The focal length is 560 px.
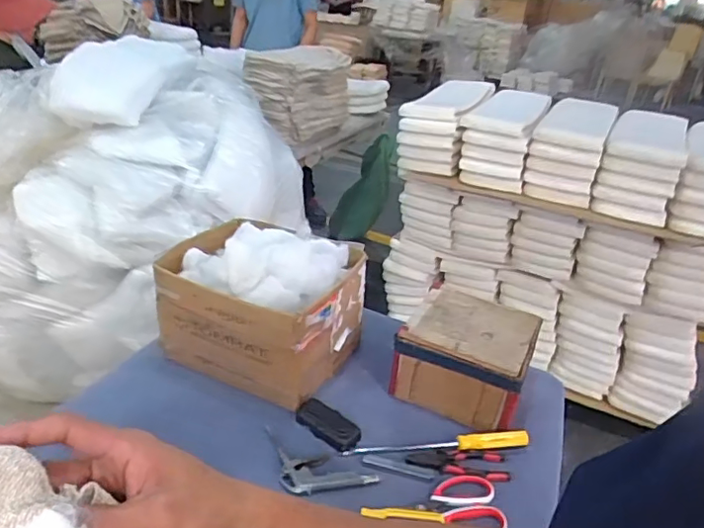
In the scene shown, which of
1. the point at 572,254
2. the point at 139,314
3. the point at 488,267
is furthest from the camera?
the point at 488,267

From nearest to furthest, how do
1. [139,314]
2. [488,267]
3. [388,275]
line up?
1. [139,314]
2. [488,267]
3. [388,275]

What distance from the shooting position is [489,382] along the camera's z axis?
0.889 metres

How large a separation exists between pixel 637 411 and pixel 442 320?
4.276ft

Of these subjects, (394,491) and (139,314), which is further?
(139,314)

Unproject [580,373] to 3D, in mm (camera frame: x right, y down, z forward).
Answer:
(810, 387, 1980)

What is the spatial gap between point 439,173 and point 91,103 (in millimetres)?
1131

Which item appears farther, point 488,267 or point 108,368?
point 488,267

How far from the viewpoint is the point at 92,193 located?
1.488 metres

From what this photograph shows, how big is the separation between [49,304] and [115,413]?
0.855 metres

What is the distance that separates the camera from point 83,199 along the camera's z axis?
4.908 ft

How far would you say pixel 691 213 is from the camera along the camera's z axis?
1.514 m

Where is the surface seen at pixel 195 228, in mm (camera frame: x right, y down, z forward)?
(-443, -99, 1584)

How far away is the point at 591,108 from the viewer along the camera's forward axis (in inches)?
65.46

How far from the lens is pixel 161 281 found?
95.0 cm

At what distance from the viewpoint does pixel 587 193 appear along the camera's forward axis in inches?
65.25

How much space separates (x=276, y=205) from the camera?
178.1cm

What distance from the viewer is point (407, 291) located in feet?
7.251

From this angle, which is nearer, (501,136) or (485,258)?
(501,136)

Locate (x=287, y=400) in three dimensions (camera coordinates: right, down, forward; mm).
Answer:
(-108, 229, 938)

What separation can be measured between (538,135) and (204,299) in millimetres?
1118

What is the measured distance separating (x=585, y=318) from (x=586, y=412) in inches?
15.01

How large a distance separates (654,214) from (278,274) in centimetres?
116.5
